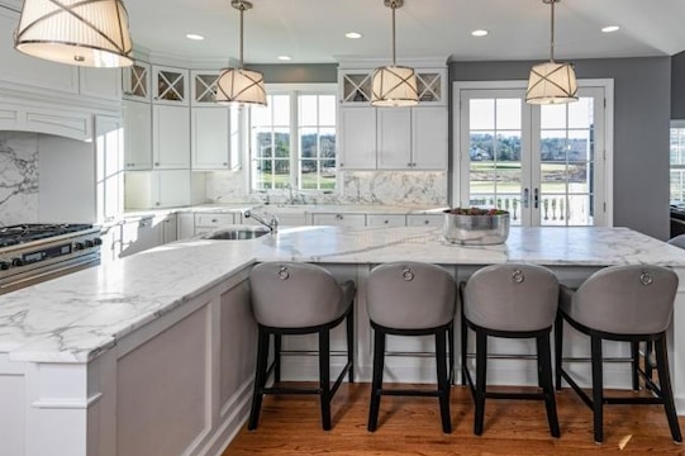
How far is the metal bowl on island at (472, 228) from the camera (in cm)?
306.6
